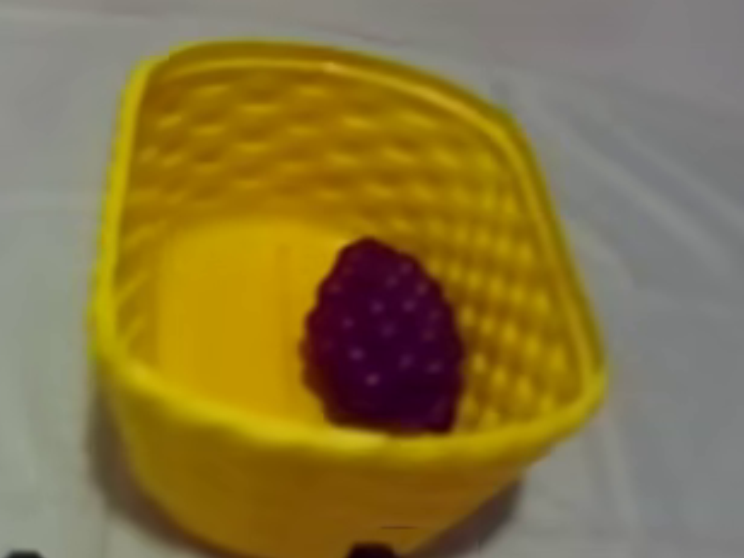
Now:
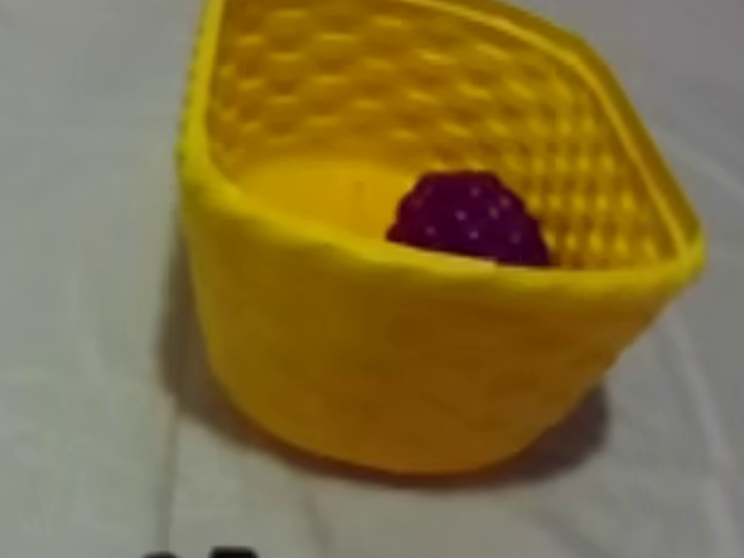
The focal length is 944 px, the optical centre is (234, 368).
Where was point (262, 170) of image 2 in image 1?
[186, 239]
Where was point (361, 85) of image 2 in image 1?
[285, 151]
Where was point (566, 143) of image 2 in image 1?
[488, 219]
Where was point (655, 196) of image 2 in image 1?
[566, 303]
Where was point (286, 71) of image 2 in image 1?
[208, 142]
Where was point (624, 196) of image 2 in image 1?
[538, 293]
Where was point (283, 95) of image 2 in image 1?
[207, 163]
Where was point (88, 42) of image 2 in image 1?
[17, 81]
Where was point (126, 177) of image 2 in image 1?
[56, 247]
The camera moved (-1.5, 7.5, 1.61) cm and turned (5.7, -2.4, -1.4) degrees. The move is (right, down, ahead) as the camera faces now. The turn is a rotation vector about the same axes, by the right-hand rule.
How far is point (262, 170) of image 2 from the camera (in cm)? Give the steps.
Same point in image 1: (186, 239)
Lens distortion: small
Corrected for the turn = (186, 239) rotated by (-5.7, 2.4, 1.4) degrees = (228, 333)
Shift in y = 333 − 170 = 163 px
Pixels from centre = 333 − 368 = -35 px
Depth = (focal length × move down − pixels from centre × move ahead) / shift = (944 × 7.5 − (-35) × 1.61) / 163 = (7080 − (-56.35)) / 163 = 7136.35 / 163 = 43.8 cm
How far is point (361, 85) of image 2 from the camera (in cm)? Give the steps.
Same point in image 1: (285, 151)
Lens distortion: too large to triangulate
Depth by eye ≈ 42.7 cm
